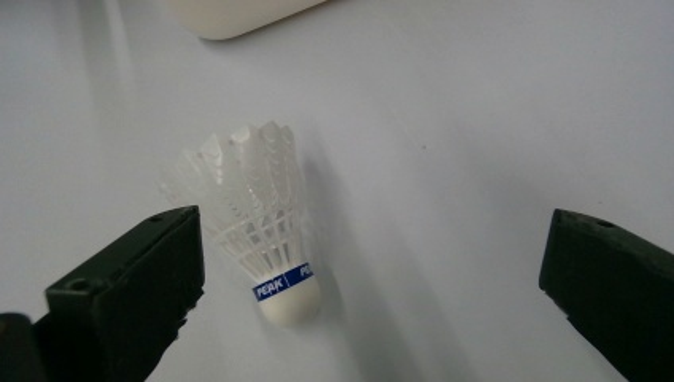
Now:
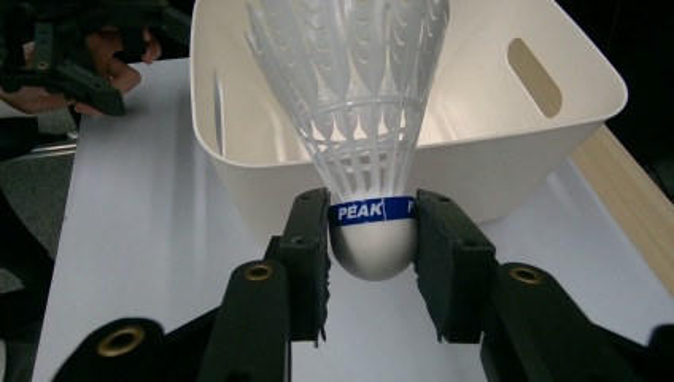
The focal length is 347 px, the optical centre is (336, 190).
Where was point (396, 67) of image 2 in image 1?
moved
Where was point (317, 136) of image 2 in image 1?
moved
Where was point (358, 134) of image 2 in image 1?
moved
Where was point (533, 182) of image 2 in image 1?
out of view
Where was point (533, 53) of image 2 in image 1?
out of view
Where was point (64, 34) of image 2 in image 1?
out of view
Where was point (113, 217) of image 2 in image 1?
[24, 75]
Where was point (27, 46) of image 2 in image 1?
out of view
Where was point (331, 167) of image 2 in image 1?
moved
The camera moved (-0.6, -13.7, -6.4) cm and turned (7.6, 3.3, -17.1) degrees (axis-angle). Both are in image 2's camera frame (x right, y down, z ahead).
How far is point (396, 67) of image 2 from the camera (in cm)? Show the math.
In image 1: it moved, so can't triangulate
Depth ≈ 8.4 cm
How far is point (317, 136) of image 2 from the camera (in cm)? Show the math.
In image 1: it moved, so can't triangulate
Depth ≈ 9.1 cm
